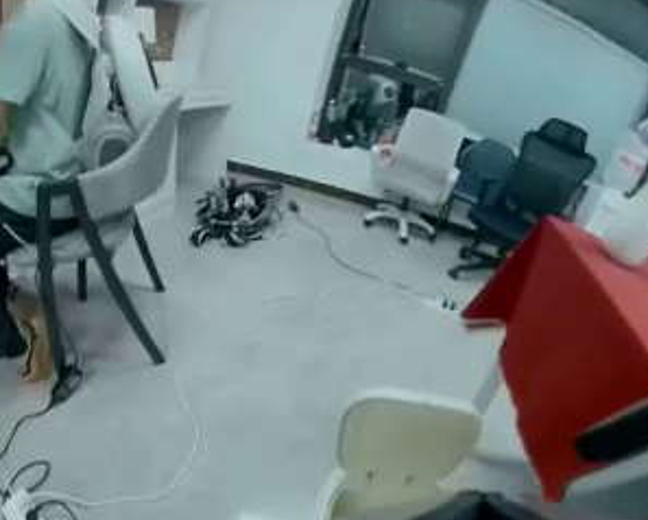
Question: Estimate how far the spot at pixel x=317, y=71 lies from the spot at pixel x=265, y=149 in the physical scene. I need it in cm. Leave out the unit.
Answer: 72

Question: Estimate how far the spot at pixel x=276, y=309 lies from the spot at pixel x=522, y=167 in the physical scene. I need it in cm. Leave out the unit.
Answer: 172

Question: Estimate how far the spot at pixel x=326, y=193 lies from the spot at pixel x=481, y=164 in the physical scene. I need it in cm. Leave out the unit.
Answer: 126

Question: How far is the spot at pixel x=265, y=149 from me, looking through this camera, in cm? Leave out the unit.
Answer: 285

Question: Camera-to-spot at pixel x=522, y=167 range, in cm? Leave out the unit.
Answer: 190

